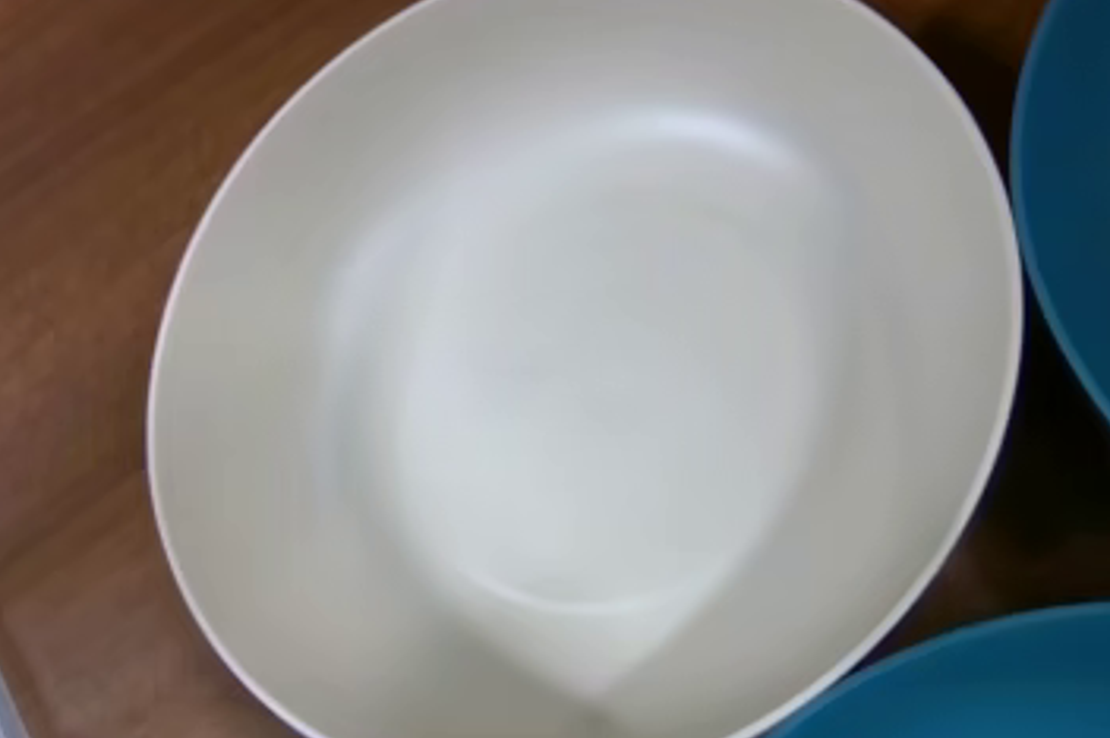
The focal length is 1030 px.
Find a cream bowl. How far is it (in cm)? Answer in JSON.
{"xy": [594, 339], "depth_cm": 27.6}
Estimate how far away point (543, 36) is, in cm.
27.8
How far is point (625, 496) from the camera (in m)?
0.258
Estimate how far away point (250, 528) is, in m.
0.247
